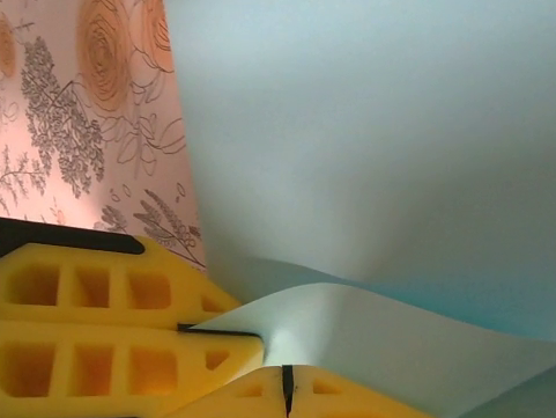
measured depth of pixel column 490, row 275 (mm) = 73
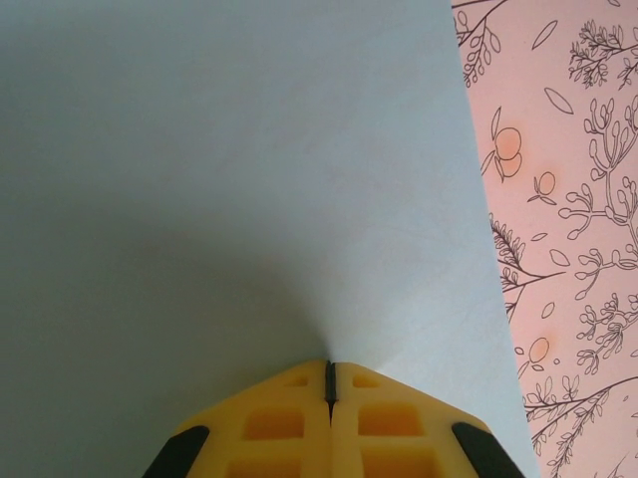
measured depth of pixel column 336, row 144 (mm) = 84
